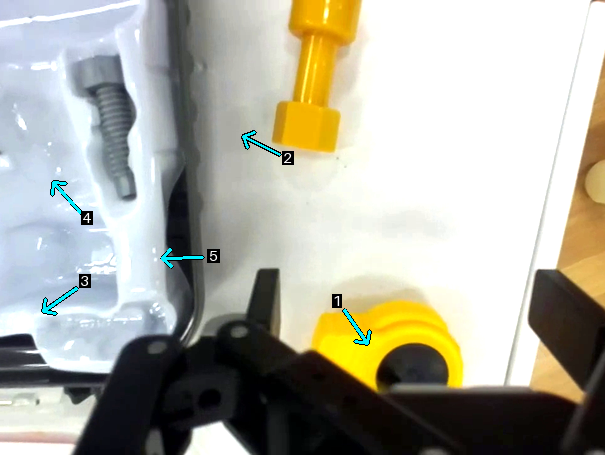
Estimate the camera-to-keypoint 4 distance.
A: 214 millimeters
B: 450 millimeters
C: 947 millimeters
A
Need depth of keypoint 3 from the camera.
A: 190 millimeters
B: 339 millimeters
A
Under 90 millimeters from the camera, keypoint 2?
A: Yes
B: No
B
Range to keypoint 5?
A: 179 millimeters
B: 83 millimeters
A
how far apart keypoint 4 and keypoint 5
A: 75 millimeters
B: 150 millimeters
A
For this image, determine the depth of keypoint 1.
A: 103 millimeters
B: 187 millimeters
B
